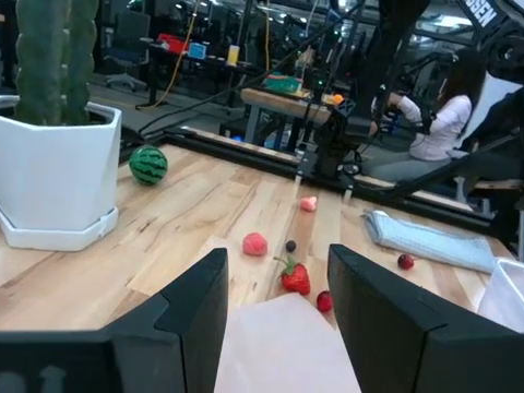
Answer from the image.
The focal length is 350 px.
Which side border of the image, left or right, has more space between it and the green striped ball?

Right

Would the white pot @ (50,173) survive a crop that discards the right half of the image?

Yes

